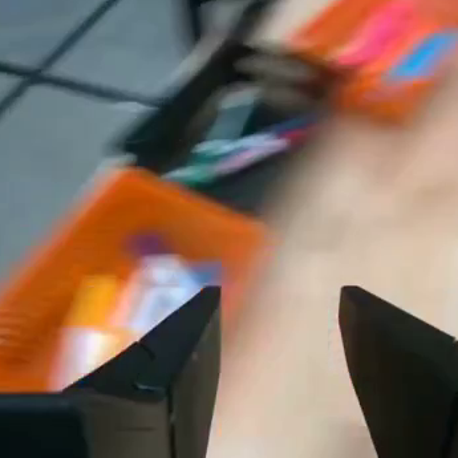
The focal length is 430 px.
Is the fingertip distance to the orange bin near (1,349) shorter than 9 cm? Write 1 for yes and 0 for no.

0

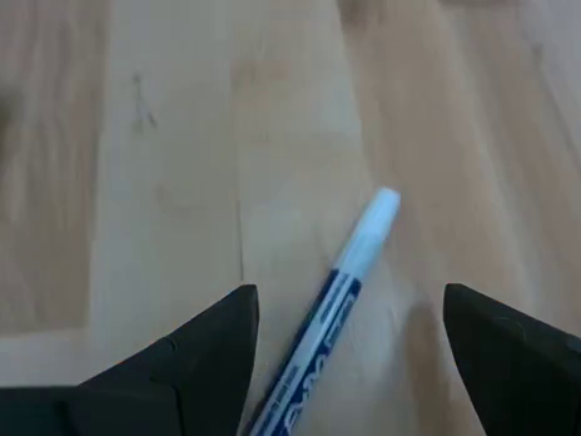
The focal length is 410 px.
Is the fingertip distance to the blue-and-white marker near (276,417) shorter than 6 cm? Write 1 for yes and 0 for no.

1

